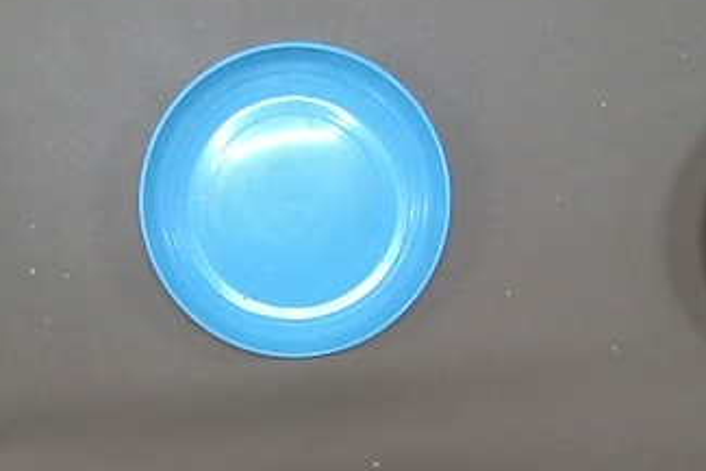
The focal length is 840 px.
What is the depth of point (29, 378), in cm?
57.9
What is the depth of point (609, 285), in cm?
57.7
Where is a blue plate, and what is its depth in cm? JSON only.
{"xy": [296, 170], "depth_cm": 55.2}
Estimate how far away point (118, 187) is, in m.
0.558
